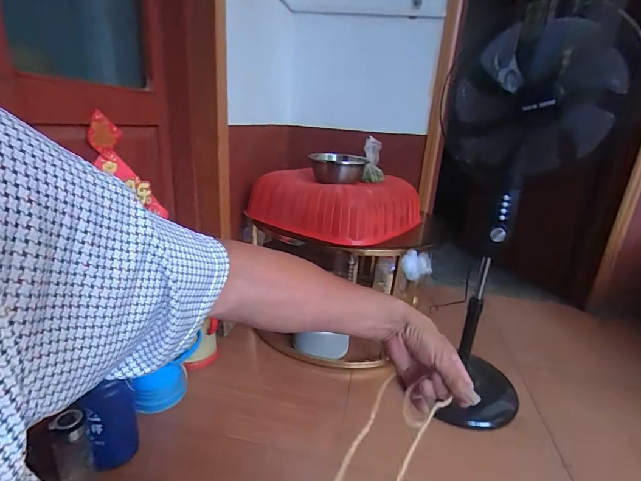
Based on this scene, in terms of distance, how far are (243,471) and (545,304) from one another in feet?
5.05

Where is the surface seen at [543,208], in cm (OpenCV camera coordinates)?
(120.2, -17.2, 188.1)

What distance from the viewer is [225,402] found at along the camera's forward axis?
3.433 feet

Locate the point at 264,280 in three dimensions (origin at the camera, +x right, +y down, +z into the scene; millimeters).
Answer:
(-61, 43, 378)

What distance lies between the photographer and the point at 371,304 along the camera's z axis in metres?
0.45

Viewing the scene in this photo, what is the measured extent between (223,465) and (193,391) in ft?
0.94

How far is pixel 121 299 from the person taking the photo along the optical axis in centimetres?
23.0

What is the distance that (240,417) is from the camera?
3.270 feet

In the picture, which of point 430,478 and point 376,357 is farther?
point 376,357

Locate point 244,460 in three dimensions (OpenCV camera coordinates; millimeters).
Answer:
(-189, 544, 863)

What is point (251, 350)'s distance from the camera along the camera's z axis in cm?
128.4

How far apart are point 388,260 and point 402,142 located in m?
0.58

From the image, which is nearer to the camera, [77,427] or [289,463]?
[77,427]

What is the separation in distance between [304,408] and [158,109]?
102.8 cm

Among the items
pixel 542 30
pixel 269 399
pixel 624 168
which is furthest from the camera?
pixel 624 168

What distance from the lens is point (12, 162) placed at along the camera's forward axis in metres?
0.16

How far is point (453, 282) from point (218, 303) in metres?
1.89

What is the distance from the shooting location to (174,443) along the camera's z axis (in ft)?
2.99

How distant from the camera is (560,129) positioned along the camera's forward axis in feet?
2.59

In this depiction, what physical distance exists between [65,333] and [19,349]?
1.18 inches

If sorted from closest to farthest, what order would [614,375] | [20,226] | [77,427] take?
[20,226] < [77,427] < [614,375]

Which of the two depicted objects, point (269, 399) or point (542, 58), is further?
point (269, 399)

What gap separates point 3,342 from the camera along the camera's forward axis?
161mm
